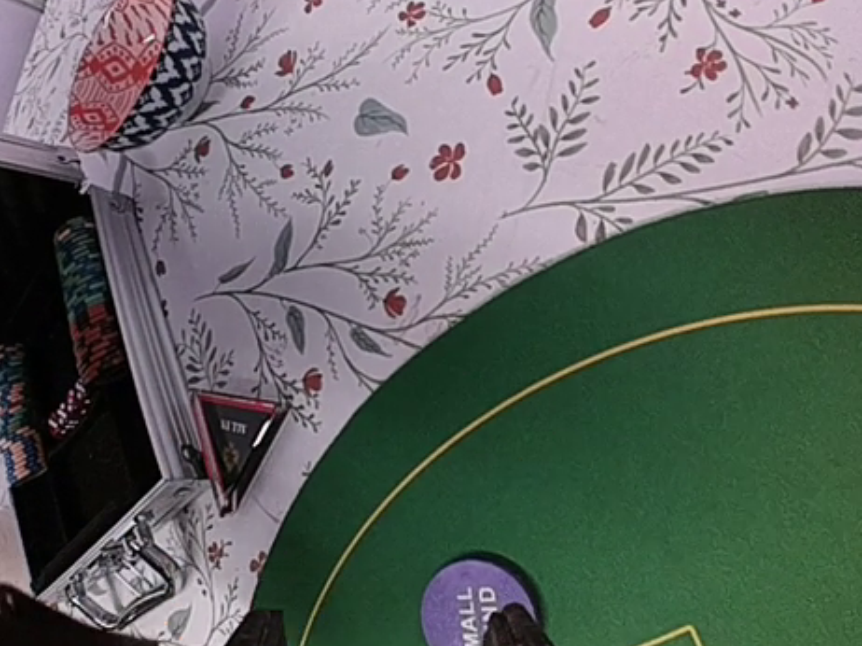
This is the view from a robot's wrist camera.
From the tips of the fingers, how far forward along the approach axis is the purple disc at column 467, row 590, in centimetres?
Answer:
8.4
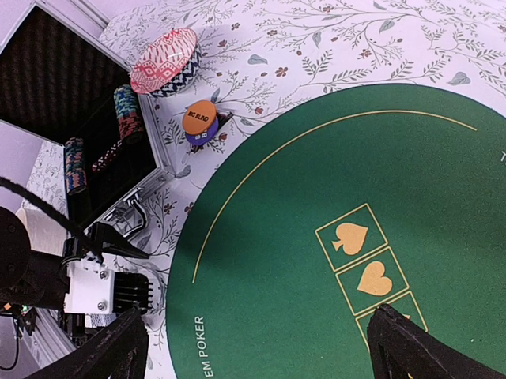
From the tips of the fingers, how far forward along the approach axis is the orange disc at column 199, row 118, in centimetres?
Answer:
26.1
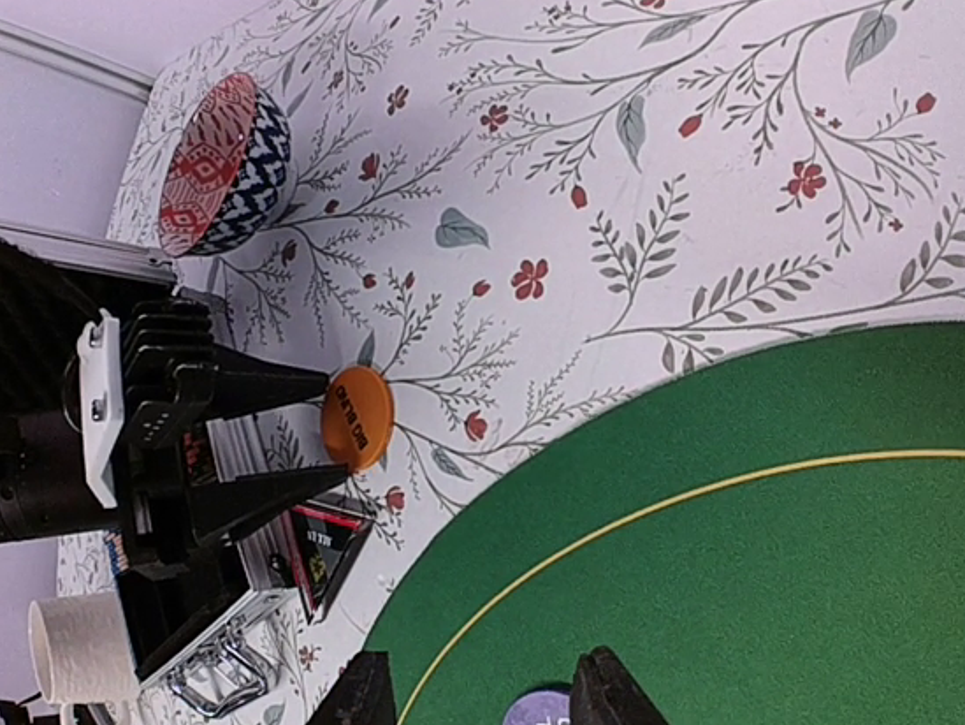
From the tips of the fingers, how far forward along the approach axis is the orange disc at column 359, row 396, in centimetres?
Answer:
18.0
